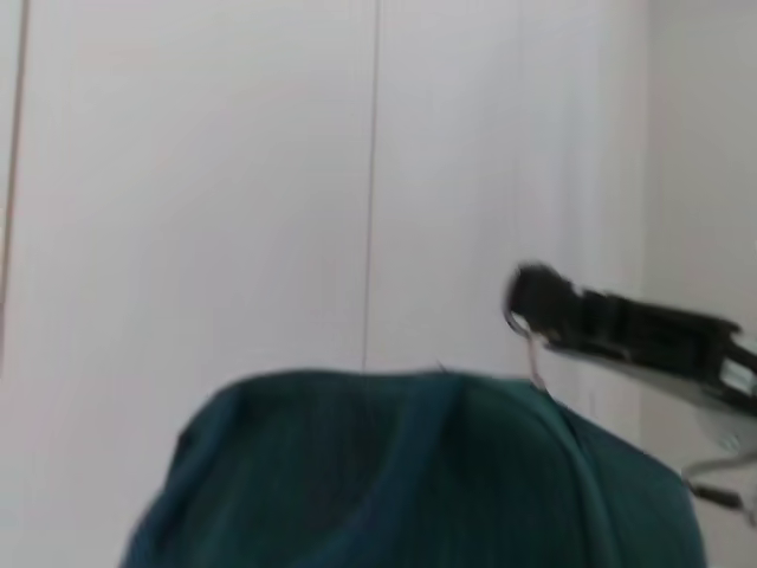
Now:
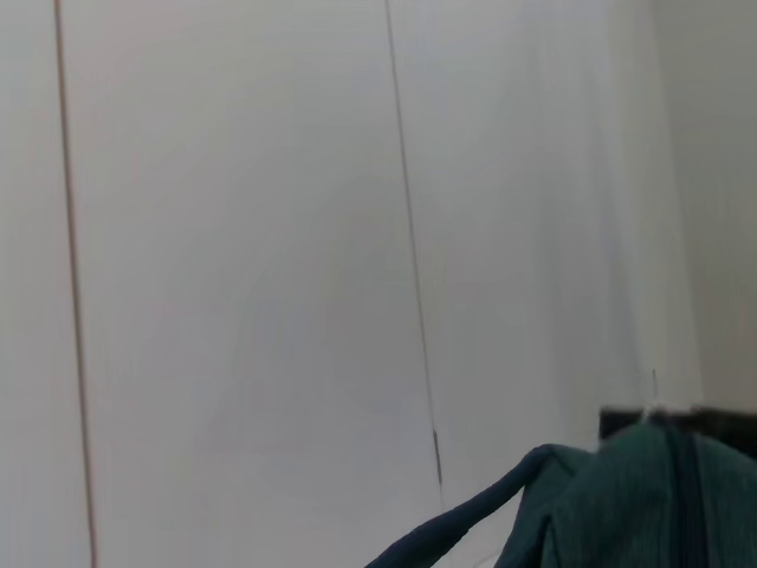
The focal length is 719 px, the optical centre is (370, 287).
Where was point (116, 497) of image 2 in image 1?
[21, 397]
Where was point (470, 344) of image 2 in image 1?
[410, 323]
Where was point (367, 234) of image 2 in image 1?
[324, 195]
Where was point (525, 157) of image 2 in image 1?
[498, 155]
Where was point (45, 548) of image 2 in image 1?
out of view
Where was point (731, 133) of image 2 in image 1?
[705, 172]
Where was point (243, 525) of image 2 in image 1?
[148, 452]
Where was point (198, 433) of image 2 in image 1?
[116, 352]
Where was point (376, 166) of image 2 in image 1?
[345, 130]
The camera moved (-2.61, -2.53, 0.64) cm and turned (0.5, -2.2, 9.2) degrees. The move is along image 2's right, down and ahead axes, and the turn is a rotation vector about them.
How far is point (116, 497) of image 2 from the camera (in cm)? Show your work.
Match in image 1: (21, 397)
Lens distortion: small
Without the rotation = (21, 397) rotated by (-0.5, 2.2, -9.2) degrees = (76, 453)
Shift in y = 453 - 497 = -44 px
Pixels from centre = 453 - 287 = 166 px
Depth = (focal length * move down - pixels from centre * move ahead) / shift = (719 * (-2.53) - 166 * 0.64) / (-44) = (-1819.07 - 106.24) / (-44) = -1925.31 / (-44) = 43.8 cm
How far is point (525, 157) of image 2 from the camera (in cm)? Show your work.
Match in image 1: (498, 155)
Lens distortion: small
Without the rotation = (498, 155) rotated by (-0.5, 2.2, -9.2) degrees = (504, 139)
Shift in x = 504 - 525 = -21 px
Pixels from centre = 504 - 370 = 134 px
Depth = (focal length * move right - pixels from centre * move ahead) / shift = (719 * (-2.61) - 134 * 0.64) / (-21) = (-1876.59 - 85.76) / (-21) = -1962.35 / (-21) = 93.4 cm
